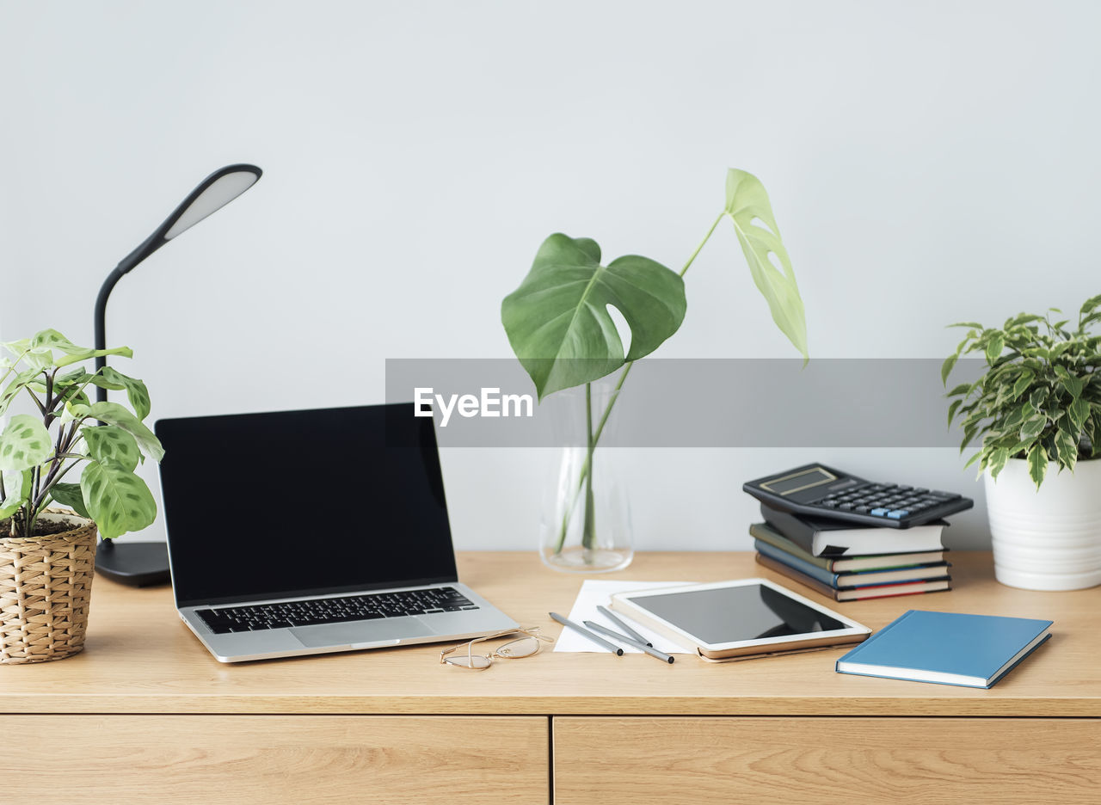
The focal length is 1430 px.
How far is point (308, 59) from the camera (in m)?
1.623
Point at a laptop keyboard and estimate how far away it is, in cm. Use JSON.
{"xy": [335, 609], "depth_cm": 139.8}
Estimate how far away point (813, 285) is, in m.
1.633
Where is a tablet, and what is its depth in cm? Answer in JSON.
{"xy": [738, 617], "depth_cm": 136.1}
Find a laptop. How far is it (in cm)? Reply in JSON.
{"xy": [313, 532], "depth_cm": 146.3}
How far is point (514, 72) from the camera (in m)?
1.619
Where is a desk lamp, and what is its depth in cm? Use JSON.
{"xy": [181, 222], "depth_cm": 148.2}
